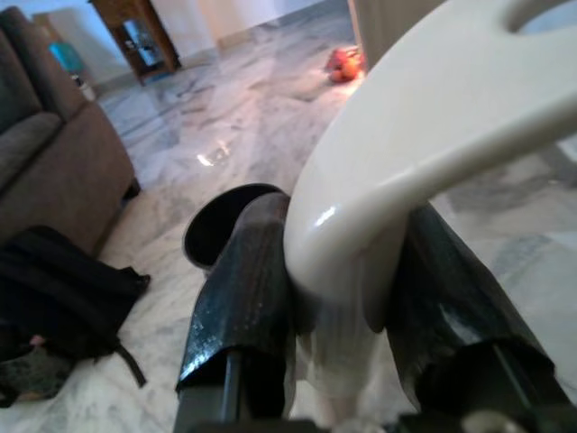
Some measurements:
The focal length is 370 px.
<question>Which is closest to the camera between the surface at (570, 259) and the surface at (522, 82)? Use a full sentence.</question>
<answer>From the camera's viewpoint, the closer of the surface at (570, 259) and the surface at (522, 82) is the surface at (522, 82).</answer>
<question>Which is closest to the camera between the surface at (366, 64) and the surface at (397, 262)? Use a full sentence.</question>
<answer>From the camera's viewpoint, the closer of the surface at (366, 64) and the surface at (397, 262) is the surface at (397, 262).</answer>
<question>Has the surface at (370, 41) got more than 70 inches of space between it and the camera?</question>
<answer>No.</answer>
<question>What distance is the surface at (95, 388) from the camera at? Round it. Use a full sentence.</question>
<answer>The camera depth at the surface at (95, 388) is 39 inches.</answer>
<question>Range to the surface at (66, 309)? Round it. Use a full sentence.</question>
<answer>Seen from the camera, the surface at (66, 309) lies at a depth of 40 inches.</answer>
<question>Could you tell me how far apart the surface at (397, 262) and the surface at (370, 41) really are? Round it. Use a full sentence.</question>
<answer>distance from the surface at (397, 262) to the surface at (370, 41) is roughly 48 inches</answer>
